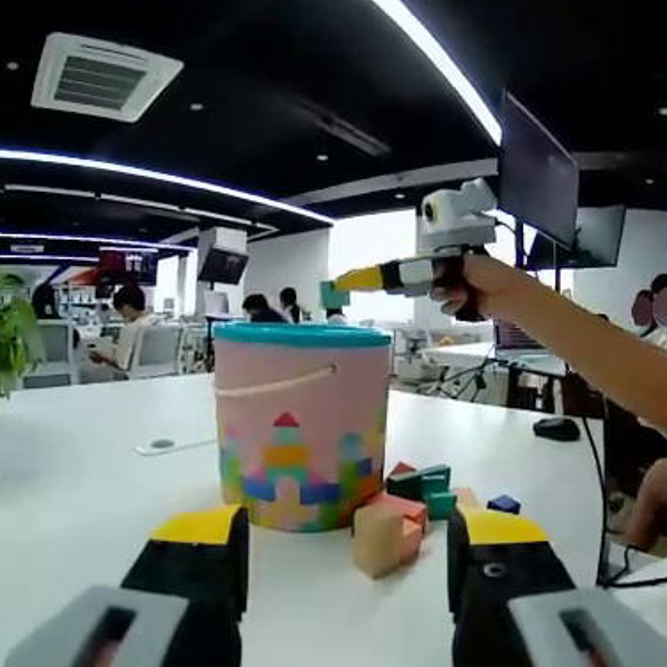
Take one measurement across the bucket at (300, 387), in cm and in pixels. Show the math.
Physical span ~ 16.8 cm
Opposite edges: (219, 425), (384, 430)
Span in pixels = sqrt((384 - 219)**2 + (430 - 425)**2) = 165 px
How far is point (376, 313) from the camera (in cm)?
544.5
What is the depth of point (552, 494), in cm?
41.0
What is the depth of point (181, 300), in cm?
576.2
